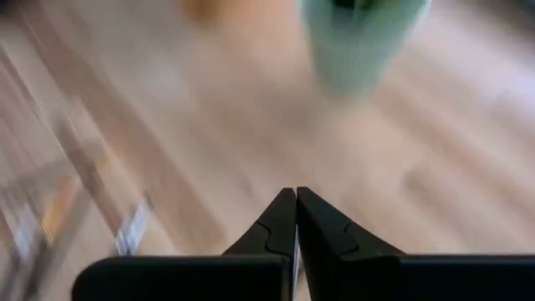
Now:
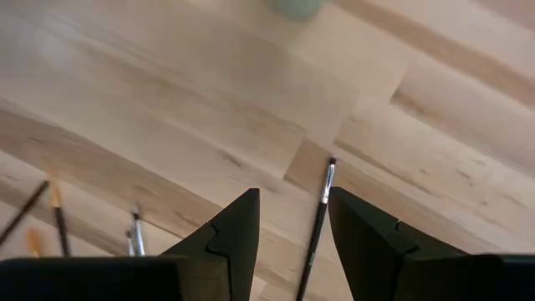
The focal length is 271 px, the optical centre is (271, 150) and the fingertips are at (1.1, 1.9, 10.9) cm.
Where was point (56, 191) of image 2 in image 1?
[109, 167]
